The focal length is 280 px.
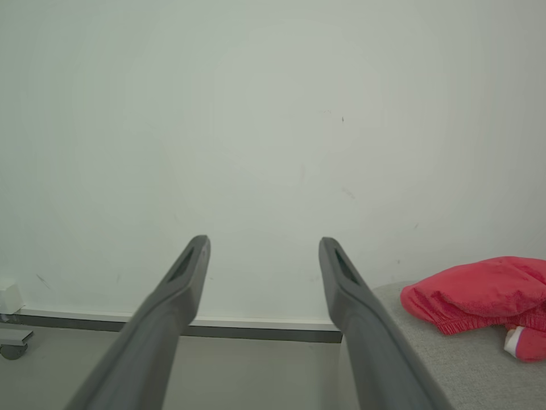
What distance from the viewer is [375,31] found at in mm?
561

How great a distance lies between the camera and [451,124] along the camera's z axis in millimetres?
591

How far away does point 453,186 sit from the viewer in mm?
624

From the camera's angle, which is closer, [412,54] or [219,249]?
[412,54]

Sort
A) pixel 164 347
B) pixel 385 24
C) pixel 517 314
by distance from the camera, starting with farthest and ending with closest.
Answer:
pixel 385 24, pixel 517 314, pixel 164 347

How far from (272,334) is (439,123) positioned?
66.9 centimetres

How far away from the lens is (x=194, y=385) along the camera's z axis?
2.121 feet

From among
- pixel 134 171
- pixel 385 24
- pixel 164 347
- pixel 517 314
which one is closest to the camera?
pixel 164 347

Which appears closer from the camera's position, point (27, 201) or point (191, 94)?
point (191, 94)

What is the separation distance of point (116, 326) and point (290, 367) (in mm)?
543

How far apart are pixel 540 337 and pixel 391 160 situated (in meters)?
0.426

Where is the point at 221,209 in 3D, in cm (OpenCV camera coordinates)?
(-13.1, 1.3, 69.1)

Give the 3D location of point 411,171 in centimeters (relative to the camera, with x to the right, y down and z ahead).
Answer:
(30.4, -7.3, 62.5)

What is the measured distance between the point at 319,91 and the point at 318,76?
0.092 feet

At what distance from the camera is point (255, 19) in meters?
0.576

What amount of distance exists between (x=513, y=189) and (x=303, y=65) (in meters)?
0.531

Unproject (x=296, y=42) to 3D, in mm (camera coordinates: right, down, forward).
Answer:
(45, -324, 580)

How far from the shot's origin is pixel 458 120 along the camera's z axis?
23.12 inches

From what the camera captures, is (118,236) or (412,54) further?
(118,236)

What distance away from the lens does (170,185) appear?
68.6cm

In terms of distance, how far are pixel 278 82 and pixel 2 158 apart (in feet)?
2.450

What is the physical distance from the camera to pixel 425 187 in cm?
63.1

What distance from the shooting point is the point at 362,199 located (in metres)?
0.653
